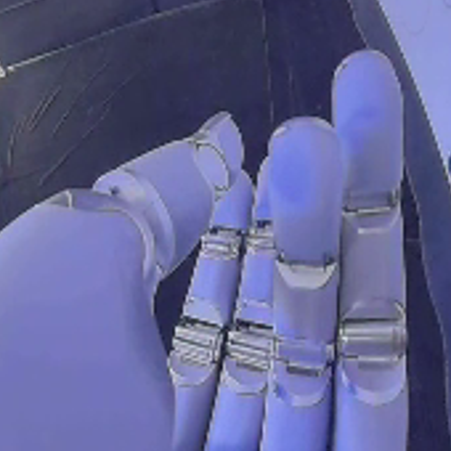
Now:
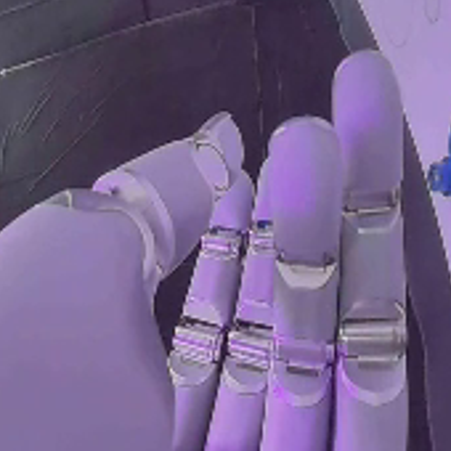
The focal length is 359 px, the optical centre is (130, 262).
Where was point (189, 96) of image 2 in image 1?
[199, 89]
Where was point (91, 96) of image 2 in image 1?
[100, 90]
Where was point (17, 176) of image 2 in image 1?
[26, 171]
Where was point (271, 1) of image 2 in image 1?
out of view
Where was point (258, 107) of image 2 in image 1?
[269, 100]
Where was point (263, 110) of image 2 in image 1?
[274, 102]
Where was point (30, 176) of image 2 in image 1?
[39, 171]
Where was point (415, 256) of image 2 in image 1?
[433, 246]
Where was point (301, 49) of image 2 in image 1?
[311, 40]
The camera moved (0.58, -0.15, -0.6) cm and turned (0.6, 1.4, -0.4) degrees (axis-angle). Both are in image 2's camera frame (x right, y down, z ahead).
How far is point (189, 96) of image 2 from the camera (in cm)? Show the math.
In image 1: (199, 89)
Lens distortion: too large to triangulate
Estimated depth ~ 99.5 cm
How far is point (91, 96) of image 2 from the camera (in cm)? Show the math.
In image 1: (100, 90)
Lens distortion: too large to triangulate
Estimated depth ~ 114.0 cm
